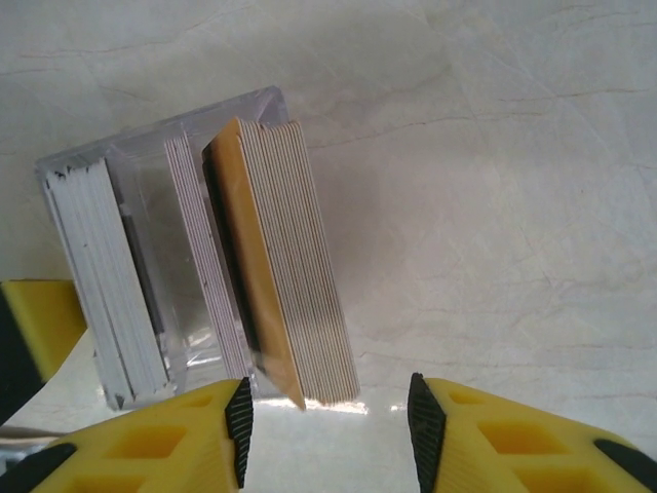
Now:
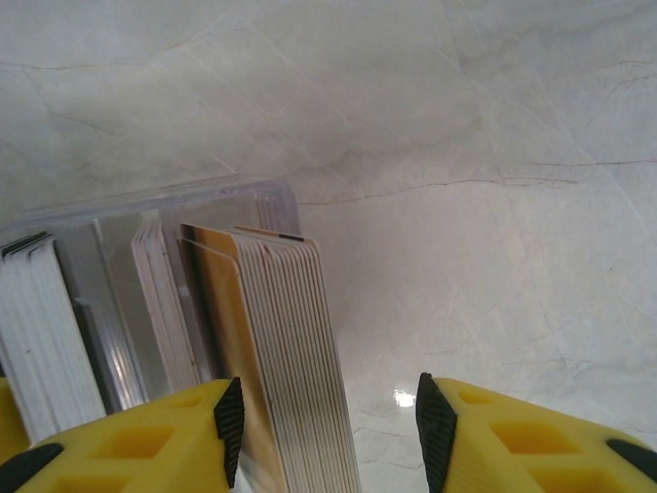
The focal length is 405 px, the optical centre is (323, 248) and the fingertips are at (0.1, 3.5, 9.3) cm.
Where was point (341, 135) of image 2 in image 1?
[332, 87]
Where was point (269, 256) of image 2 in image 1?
[264, 132]
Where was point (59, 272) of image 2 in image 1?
[109, 182]
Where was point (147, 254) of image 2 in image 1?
[175, 147]
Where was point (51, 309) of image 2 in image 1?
[103, 211]
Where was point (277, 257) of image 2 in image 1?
[269, 132]
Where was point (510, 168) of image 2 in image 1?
[480, 106]
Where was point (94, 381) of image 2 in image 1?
[135, 272]
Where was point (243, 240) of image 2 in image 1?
[245, 123]
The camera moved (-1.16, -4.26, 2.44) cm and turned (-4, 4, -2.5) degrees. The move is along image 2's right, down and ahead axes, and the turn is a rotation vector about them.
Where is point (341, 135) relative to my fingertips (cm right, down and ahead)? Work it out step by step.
Same point in image 1: (332, 87)
Lens distortion: small
With the camera's turn undone = (332, 87) rotated by (4, -4, 2.5) degrees = (311, 53)
Disparity in y = 53 − 135 = -82 px
Pixels from centre = 53 − 248 = -195 px
Depth = (focal length × move down − pixels from centre × move ahead) ÷ disparity = (405 × (-4.26) − (-195) × 2.44) ÷ (-82) = (-1725.3 − (-475.8)) ÷ (-82) = -1249.5 ÷ (-82) = 15.2 cm
Right of the camera = (x − centre x) × depth ÷ focal length = (341 − 323) × 15.2 ÷ 405 = 0.7 cm
Down from the camera = (y − centre y) × depth ÷ focal length = (135 − 248) × 15.2 ÷ 405 = -4.2 cm
From the fingertips = (right, down, depth) − fingertips = (0.7, -4.2, 15.2) − (0.1, 3.5, 9.3) = (0.6, -7.7, 5.9) cm
Is that point where the fingertips would close? no
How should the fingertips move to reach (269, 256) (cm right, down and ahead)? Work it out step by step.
Same point in image 1: (264, 132)
Lens distortion: small
With the camera's turn undone = (264, 132) rotated by (4, -4, 2.5) degrees = (239, 96)
Disparity in y = 96 − 256 = -160 px
Pixels from centre = 96 − 248 = -152 px
Depth = (focal length × move down − pixels from centre × move ahead) ÷ disparity = (405 × (-4.26) − (-152) × 2.44) ÷ (-160) = (-1725.3 − (-370.88)) ÷ (-160) = -1354.42 ÷ (-160) = 8.5 cm
Right of the camera = (x − centre x) × depth ÷ focal length = (269 − 323) × 8.5 ÷ 405 = -1.1 cm
Down from the camera = (y − centre y) × depth ÷ focal length = (256 − 248) × 8.5 ÷ 405 = 0.2 cm
From the fingertips = (right, down, depth) − fingertips = (-1.1, 0.2, 8.5) − (0.1, 3.5, 9.3) = (-1.2, -3.3, -0.8) cm
Is that point where the fingertips would close? no
